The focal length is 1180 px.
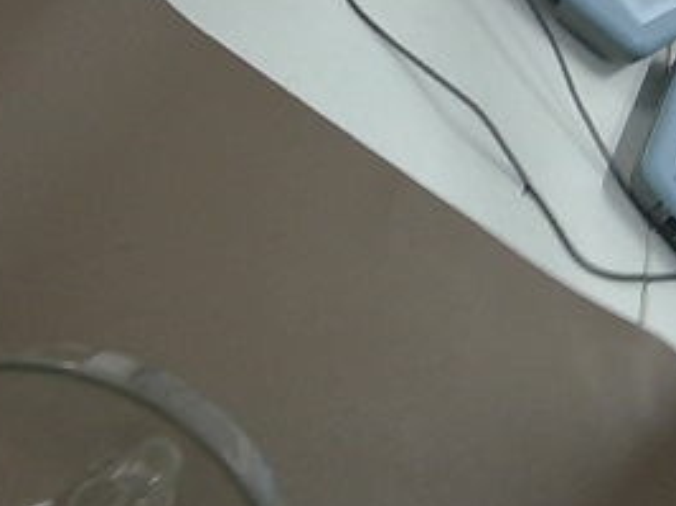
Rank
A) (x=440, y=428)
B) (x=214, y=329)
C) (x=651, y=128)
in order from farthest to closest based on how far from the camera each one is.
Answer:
(x=651, y=128), (x=440, y=428), (x=214, y=329)

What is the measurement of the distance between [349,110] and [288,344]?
0.930ft

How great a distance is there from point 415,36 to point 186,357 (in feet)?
1.354

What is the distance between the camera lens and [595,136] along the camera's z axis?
796mm

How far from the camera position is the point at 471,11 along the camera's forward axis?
794 mm

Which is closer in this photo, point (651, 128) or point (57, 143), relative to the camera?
point (57, 143)

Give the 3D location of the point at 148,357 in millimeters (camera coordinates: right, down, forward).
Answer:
(-58, 32, 370)

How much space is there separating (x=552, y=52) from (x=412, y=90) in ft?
0.545

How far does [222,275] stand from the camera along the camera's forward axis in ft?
1.323

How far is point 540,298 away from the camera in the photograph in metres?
0.491

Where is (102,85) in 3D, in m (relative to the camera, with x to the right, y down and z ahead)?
(-0.083, -0.059, 0.420)

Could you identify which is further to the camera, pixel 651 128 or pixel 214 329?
pixel 651 128

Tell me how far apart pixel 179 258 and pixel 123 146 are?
4.6 cm

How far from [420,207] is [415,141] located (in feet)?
0.679

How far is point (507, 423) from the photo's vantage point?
44.0cm

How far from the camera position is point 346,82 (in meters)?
0.676

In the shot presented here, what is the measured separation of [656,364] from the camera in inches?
20.02

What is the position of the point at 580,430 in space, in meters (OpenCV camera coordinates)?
(0.094, 0.069, 0.459)

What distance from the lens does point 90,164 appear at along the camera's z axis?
39.8cm

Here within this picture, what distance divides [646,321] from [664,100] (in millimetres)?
197

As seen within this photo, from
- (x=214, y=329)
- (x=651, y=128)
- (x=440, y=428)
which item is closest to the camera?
(x=214, y=329)

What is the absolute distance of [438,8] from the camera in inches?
30.47
